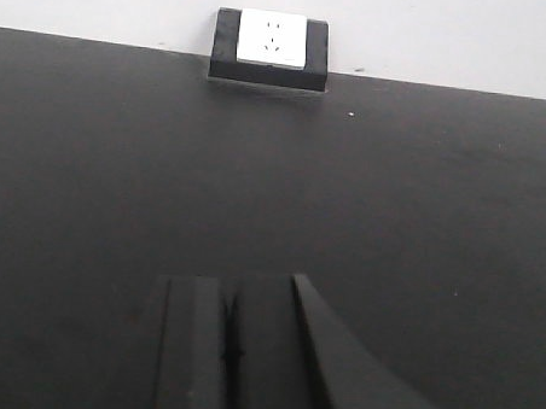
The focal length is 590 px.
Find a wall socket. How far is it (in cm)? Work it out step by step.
Pixel: (271, 38)
Edge pixels: (238, 34), (306, 43)
Apparent span = √((306 − 238)² + (43 − 34)²) = 69 px
True span ≈ 8.9 cm
Distance = focal length × true span / apparent span = 590 × 8.9 / 69 = 76.1 cm
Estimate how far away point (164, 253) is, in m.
0.41
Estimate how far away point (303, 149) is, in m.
0.60
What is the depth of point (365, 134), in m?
0.65
